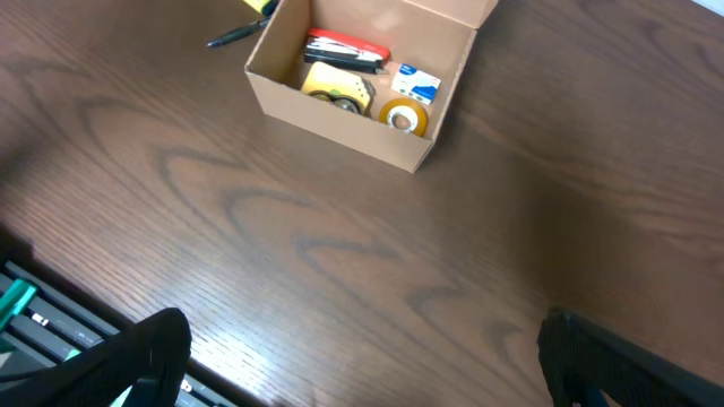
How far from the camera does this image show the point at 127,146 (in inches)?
16.45

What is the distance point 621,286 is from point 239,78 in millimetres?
513

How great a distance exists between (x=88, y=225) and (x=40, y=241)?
5.1 cm

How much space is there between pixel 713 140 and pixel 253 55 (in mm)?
570

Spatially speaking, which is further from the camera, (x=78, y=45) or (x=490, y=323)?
(x=78, y=45)

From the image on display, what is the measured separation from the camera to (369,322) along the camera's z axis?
393 millimetres

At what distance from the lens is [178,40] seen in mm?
450

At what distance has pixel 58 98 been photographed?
425mm

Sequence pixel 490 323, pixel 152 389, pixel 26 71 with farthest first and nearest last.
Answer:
1. pixel 26 71
2. pixel 490 323
3. pixel 152 389

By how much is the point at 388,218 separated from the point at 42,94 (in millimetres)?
429

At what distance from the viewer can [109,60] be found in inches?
17.27

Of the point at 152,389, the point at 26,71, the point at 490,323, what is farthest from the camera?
the point at 26,71

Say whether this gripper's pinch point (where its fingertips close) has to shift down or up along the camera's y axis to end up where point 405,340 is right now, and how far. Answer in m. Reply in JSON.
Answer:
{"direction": "down", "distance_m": 0.114}

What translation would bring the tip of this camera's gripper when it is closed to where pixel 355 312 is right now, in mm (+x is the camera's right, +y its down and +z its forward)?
(-3, 84, 299)

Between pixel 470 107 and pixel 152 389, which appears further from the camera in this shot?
pixel 470 107

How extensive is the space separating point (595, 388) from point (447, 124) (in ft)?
1.327

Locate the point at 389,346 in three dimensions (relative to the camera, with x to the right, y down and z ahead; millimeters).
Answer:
(33, 154, 389)

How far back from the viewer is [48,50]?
43.7 centimetres

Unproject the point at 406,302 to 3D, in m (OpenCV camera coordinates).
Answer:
(0.052, 0.110, 0.400)

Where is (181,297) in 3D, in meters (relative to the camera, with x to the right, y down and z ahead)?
(-0.188, 0.102, 0.387)

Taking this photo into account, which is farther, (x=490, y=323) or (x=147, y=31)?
(x=147, y=31)

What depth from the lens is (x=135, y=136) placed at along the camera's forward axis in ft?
1.381

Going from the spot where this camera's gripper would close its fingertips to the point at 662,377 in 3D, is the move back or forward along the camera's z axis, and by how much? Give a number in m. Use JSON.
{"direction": "back", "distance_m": 0.035}

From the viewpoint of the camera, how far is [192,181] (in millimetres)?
414

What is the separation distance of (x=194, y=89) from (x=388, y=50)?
0.779ft

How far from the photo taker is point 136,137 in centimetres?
42.1

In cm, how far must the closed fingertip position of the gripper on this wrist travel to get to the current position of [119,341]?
5.3
